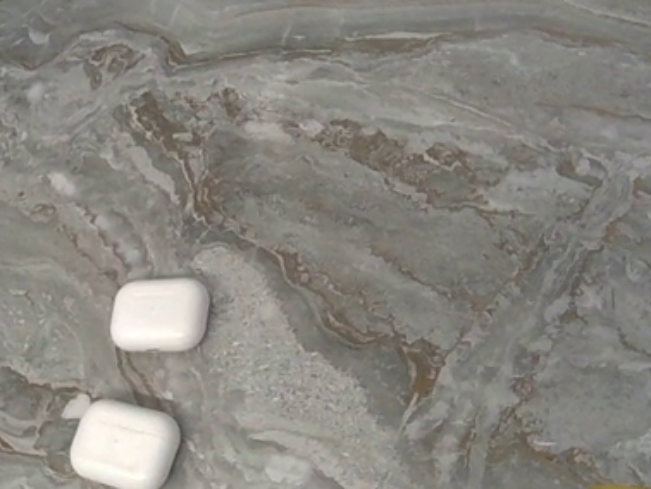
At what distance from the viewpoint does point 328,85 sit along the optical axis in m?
0.47

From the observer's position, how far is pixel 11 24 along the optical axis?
1.956ft

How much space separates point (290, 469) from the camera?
34.2cm

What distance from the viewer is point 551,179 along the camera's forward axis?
1.317ft

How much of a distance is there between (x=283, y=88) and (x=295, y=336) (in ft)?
0.63

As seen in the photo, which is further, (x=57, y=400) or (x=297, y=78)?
(x=297, y=78)

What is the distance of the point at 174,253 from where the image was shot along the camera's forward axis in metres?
0.43

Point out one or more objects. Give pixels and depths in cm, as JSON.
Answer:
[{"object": "earbud", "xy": [126, 448], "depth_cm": 34.2}]

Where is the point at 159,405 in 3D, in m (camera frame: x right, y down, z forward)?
(-0.095, 0.092, 0.374)

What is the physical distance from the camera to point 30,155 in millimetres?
500

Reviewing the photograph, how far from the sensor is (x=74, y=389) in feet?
1.28

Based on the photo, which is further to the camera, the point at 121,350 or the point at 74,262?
the point at 74,262

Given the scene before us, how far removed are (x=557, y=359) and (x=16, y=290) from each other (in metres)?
0.34

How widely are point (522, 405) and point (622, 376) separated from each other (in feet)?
0.16

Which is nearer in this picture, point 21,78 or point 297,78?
point 297,78

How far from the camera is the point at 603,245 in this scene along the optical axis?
375 millimetres

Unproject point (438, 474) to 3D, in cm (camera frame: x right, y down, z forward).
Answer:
(5.4, 11.1, 32.9)

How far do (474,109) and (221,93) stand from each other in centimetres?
17.8
